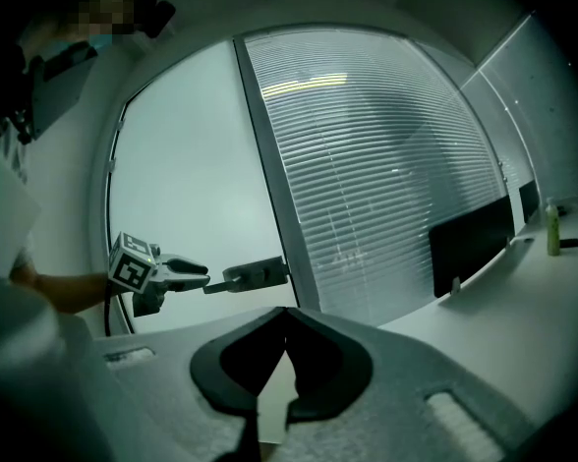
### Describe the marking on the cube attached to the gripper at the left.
The cube has black-and-white square marker patterns on its faces.

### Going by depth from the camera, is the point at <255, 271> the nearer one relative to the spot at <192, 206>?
Yes

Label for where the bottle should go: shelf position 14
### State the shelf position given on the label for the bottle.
The label gives shelf position 14.

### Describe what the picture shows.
A wide-angle view from a gripper shows another hand-held gripper with a marker cube reaching toward a door handle, beside a window with horizontal blinds and a desk with dark monitors.

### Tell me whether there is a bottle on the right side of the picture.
Yes, a greenish bottle stands on the white surface at the right.

